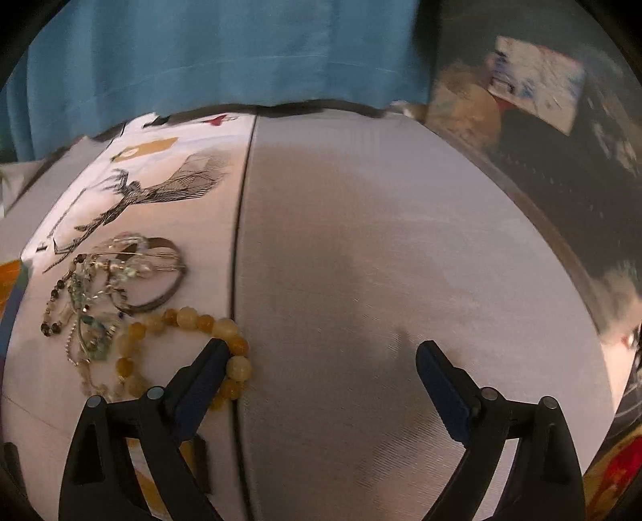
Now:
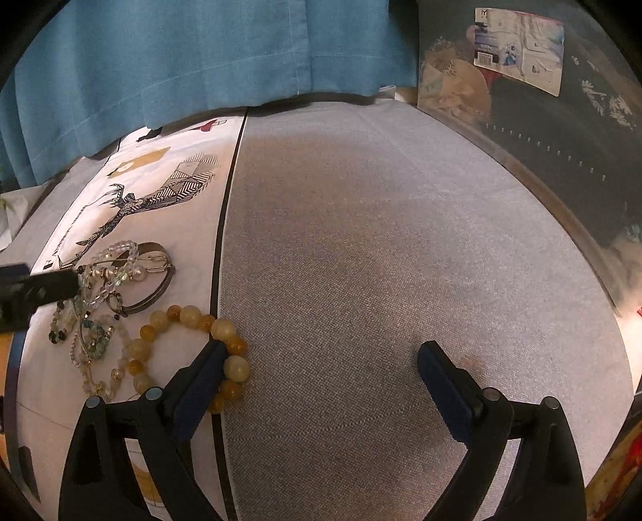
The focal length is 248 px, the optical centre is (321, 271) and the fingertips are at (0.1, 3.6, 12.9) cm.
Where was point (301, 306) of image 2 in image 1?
[306, 309]
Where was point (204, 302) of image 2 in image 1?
[219, 307]
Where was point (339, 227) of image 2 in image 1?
[351, 239]
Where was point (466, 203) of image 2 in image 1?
[471, 227]
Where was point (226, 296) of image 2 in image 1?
[241, 303]
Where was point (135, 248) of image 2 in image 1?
[144, 243]
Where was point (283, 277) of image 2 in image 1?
[290, 282]
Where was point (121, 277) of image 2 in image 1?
[128, 273]
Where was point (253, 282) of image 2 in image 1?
[262, 286]
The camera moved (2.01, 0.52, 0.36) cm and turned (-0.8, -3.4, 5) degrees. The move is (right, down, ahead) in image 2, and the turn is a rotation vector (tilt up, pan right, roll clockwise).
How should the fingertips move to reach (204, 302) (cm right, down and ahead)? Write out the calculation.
Same point in image 1: (219, 307)
Lens distortion: too large to triangulate
Estimated depth ≈ 13.6 cm
Right of the camera ≈ -7.1 cm
Down from the camera ≈ 1.9 cm
From the fingertips = (right, down, depth) − fingertips = (-7.1, 1.9, 13.6) − (0.1, 3.6, 12.9) = (-7.2, -1.7, 0.7) cm
Between the fingers? no
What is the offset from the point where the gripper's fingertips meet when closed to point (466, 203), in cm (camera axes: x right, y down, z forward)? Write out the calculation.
Same point in image 1: (471, 227)
Lens distortion: large, but it has little effect on this depth
Without the rotation = (471, 227) rotated by (0.8, 3.4, -5) degrees = (488, 208)
Disparity in x = 488 − 466 = 22 px
Pixels from centre = 488 − 321 = 167 px
Depth = (focal length × move right − pixels from centre × move ahead) / disparity = (248 × 2.01 − 167 × 0.36) / 22 = (498.48 − 60.12) / 22 = 438.36 / 22 = 19.9 cm
Right of the camera ≈ 13.7 cm
Down from the camera ≈ -6.4 cm
From the fingertips = (right, down, depth) − fingertips = (13.7, -6.4, 19.9) − (0.1, 3.6, 12.9) = (13.6, -10.0, 7.0) cm
Between the fingers? no
